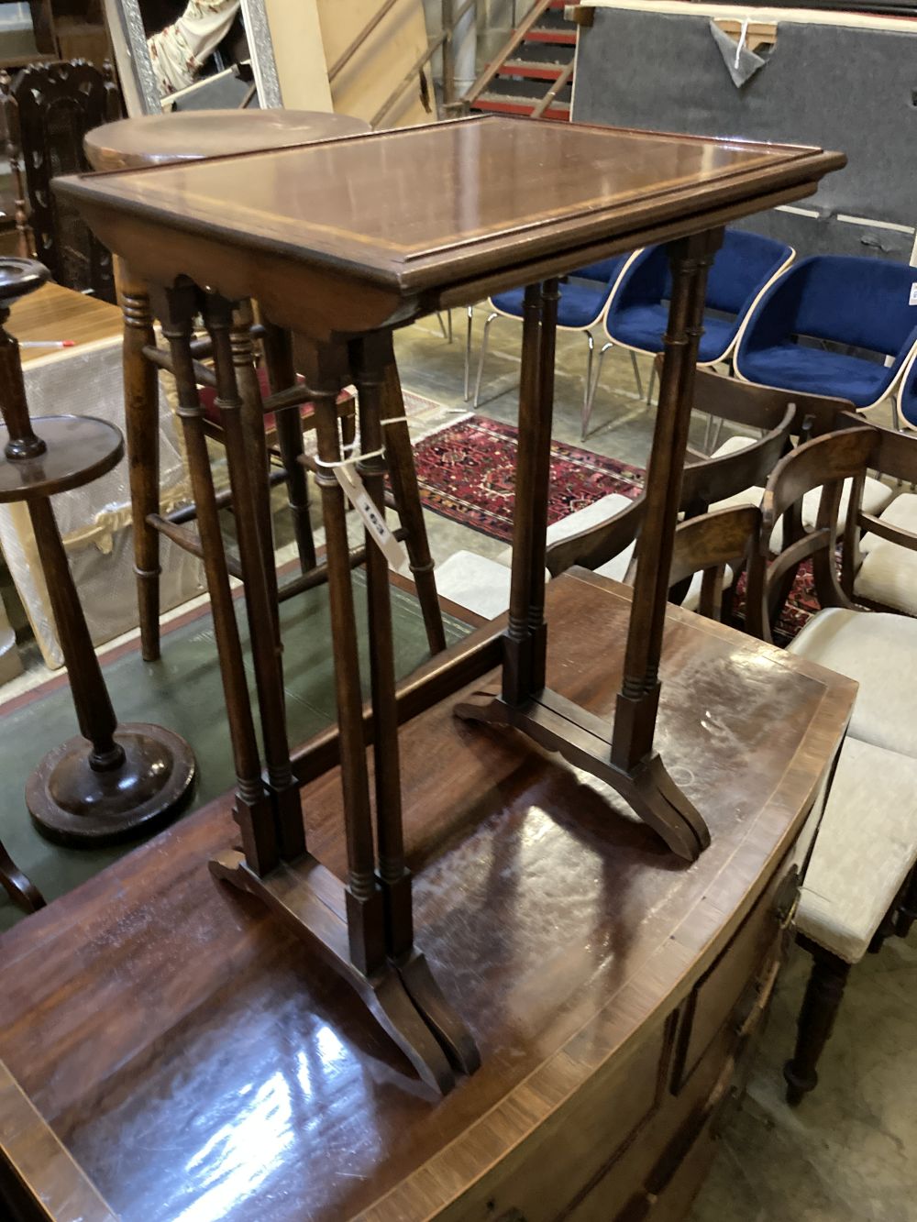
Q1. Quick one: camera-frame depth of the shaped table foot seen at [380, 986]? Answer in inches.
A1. 42.4

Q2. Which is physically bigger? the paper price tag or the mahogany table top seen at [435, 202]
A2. mahogany table top

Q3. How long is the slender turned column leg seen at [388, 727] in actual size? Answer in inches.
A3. 22.4

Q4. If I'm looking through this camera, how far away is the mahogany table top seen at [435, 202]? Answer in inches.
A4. 36.7

